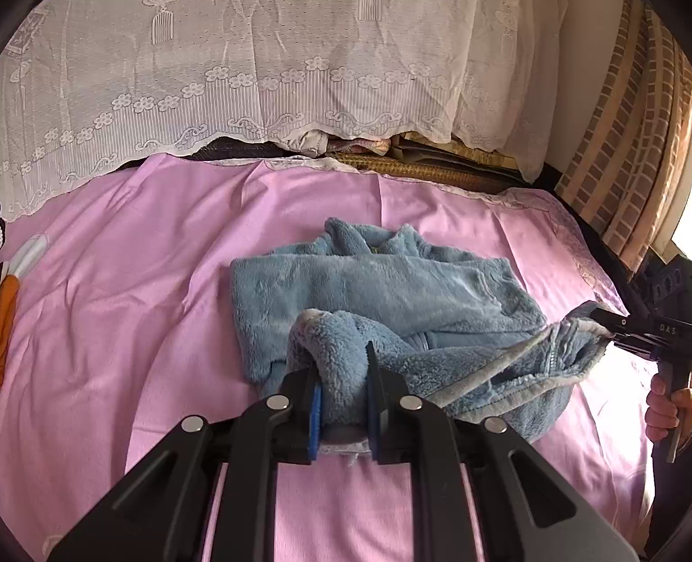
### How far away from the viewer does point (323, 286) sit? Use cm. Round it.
About 27cm from the camera.

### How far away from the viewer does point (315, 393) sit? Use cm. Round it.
About 9cm from the camera.

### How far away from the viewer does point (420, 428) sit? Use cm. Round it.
About 7cm from the camera.

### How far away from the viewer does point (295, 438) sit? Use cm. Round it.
About 7cm from the camera.

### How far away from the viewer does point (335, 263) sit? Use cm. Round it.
About 30cm from the camera.

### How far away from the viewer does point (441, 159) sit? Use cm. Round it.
About 66cm from the camera.

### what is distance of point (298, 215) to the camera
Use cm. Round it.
Looks like 42cm.

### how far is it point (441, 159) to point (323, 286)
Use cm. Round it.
Roughly 58cm in a straight line.

